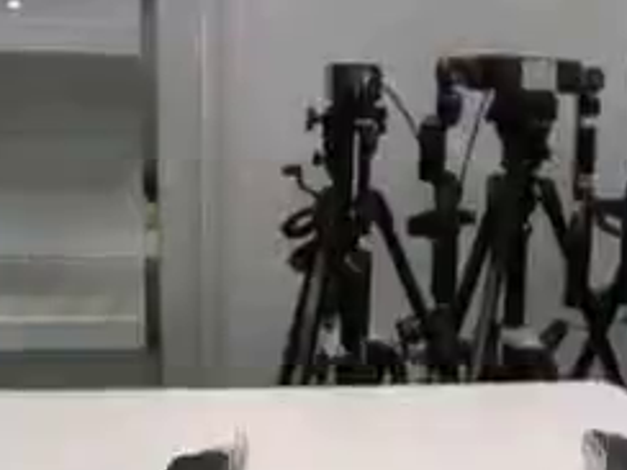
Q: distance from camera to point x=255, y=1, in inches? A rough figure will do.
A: 63in.
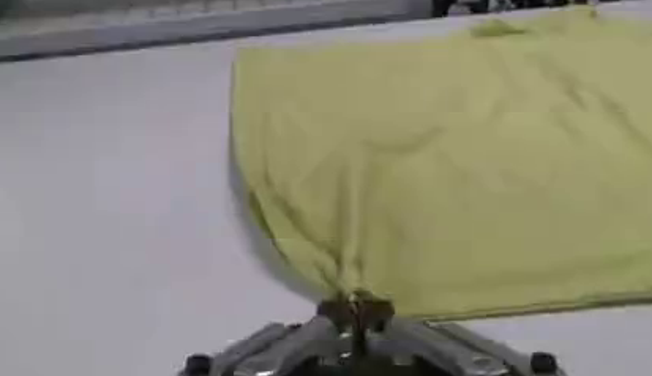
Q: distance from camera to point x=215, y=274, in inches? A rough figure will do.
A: 10in.
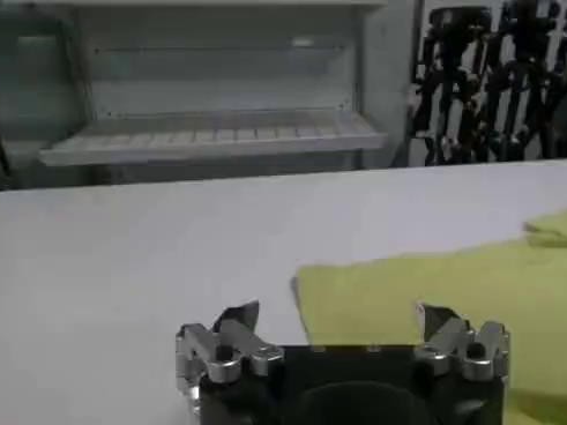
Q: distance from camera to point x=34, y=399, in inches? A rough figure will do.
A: 10in.
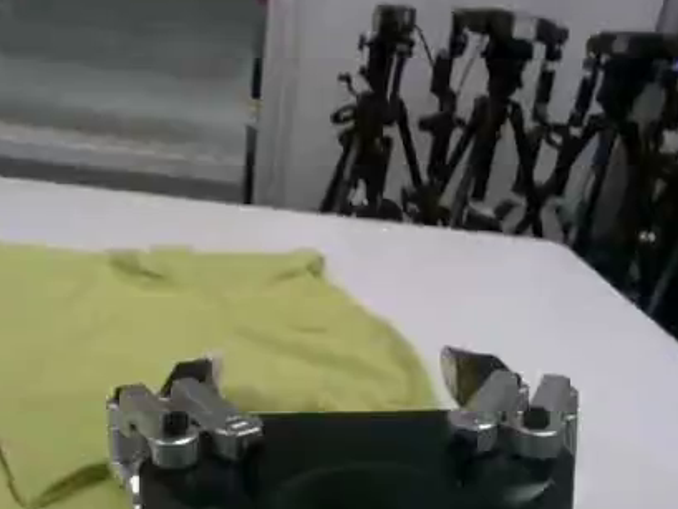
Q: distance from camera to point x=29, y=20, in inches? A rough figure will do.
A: 51in.
